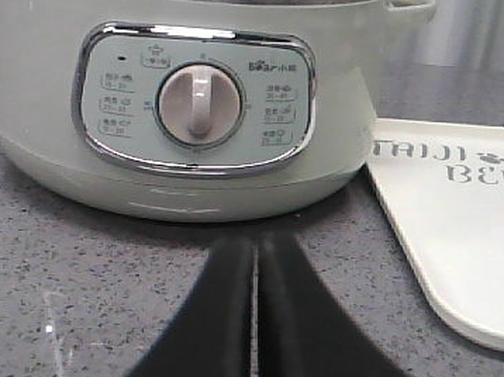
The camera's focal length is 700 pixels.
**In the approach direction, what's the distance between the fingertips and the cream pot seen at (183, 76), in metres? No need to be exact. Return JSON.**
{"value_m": 0.20}

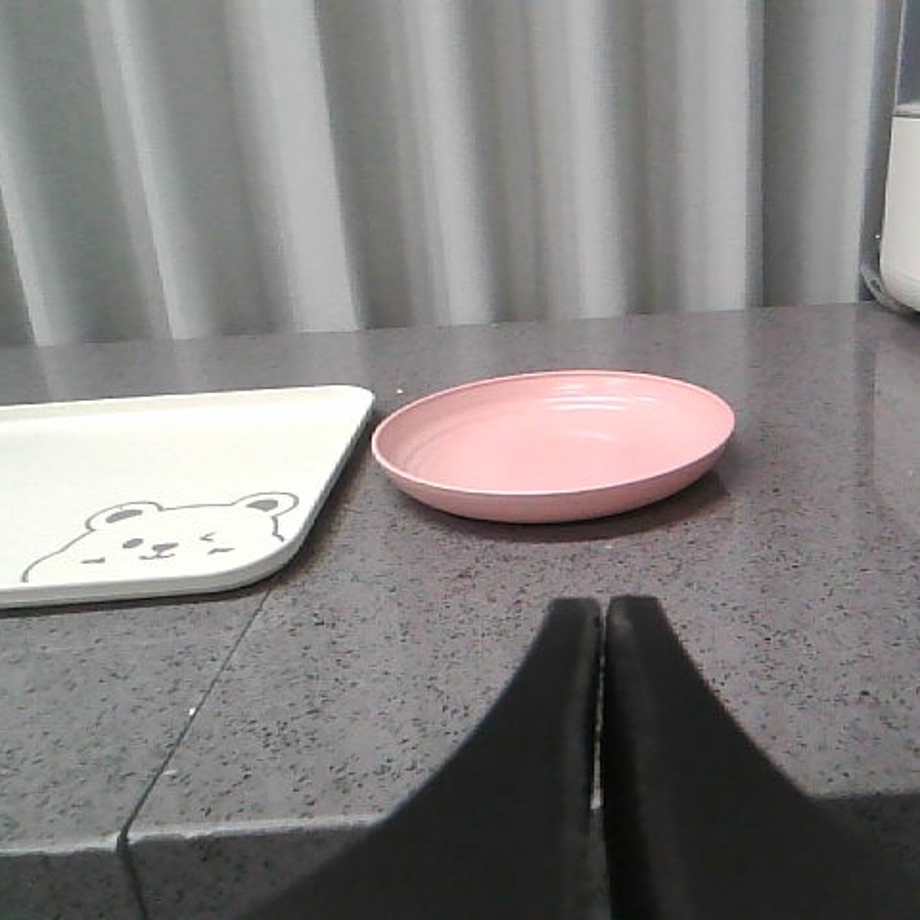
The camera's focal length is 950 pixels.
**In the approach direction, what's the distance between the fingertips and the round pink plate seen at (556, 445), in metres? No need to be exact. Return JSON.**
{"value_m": 0.40}

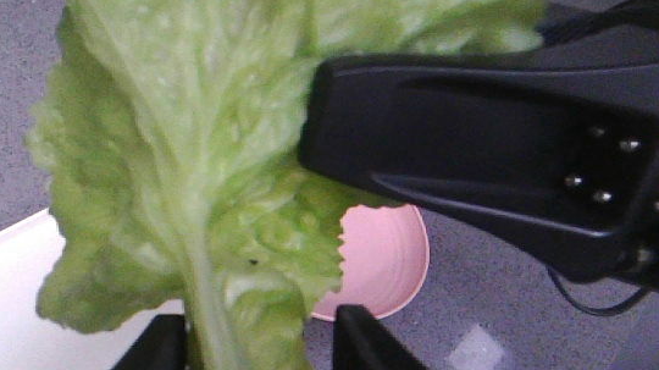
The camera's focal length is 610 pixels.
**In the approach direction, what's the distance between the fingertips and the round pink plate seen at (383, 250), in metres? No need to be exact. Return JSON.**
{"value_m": 0.39}

